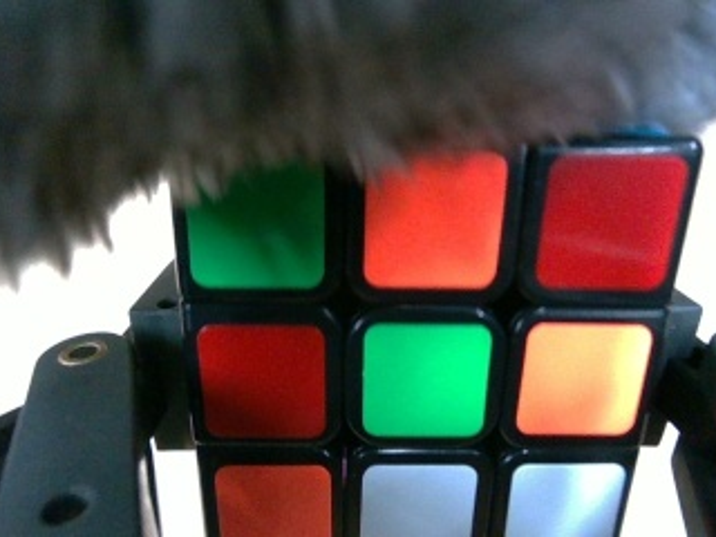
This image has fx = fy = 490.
Q: how far between the multicoloured puzzle cube at (426, 374) and the spot at pixel (285, 289)
In cm, please. Round it.
A: roughly 2 cm
Q: How far back from the lens is the multicoloured puzzle cube at (426, 374), in cm? Round it.
A: roughly 7 cm
Q: What's the distance to the spot at pixel (347, 506) from the camera position, in cm? Round it.
A: roughly 7 cm
Q: What's the depth to the spot at pixel (222, 359), in cm? Round it.
A: roughly 7 cm
